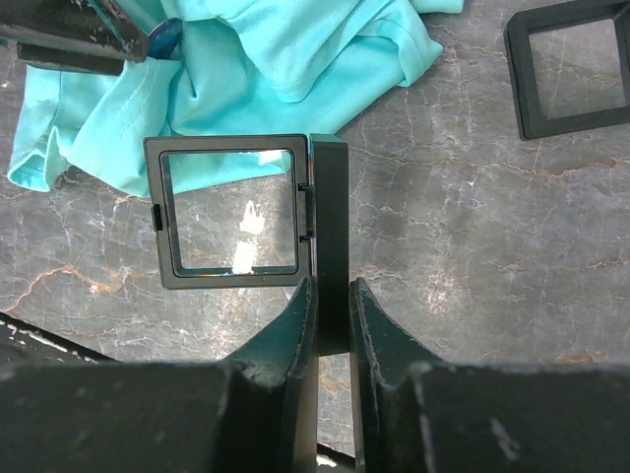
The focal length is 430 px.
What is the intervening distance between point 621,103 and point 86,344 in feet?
1.266

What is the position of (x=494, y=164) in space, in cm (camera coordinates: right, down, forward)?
(11.1, -4.4, 25.4)

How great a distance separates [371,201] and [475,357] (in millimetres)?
118

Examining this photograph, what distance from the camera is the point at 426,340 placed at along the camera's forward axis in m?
0.266

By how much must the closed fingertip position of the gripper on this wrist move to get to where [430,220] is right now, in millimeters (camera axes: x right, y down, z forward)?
(65, -27, 114)

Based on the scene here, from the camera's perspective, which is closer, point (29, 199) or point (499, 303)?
point (499, 303)

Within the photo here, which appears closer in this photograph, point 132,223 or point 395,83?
point 395,83

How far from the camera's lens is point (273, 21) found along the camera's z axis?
0.242m

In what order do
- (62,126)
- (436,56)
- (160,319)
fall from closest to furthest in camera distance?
(436,56) → (62,126) → (160,319)

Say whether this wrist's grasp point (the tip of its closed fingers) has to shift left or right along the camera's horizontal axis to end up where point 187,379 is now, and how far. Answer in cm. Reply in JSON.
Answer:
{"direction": "left", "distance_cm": 1.8}

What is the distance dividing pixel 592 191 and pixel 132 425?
0.281 metres

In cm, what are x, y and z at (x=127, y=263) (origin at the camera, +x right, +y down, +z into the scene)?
(-13.1, 1.9, 30.6)

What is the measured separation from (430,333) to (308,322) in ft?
0.606

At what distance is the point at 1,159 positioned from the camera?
0.323 m

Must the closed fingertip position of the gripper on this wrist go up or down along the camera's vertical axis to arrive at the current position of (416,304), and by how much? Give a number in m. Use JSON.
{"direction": "down", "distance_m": 0.026}

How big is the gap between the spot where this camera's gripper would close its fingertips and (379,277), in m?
0.126

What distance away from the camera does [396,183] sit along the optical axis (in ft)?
0.875

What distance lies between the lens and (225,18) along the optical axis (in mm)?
231

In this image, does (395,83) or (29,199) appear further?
(29,199)

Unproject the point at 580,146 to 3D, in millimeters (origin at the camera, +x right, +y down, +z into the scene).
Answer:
(159, -54, 244)

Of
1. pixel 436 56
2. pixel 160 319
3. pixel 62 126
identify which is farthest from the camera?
pixel 160 319

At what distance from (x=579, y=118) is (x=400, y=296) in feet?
0.488

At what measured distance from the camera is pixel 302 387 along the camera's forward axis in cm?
7.3

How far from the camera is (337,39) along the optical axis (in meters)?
0.252

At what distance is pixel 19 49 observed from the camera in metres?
0.240

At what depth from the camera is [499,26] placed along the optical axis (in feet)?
0.825

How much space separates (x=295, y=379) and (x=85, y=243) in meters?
0.293
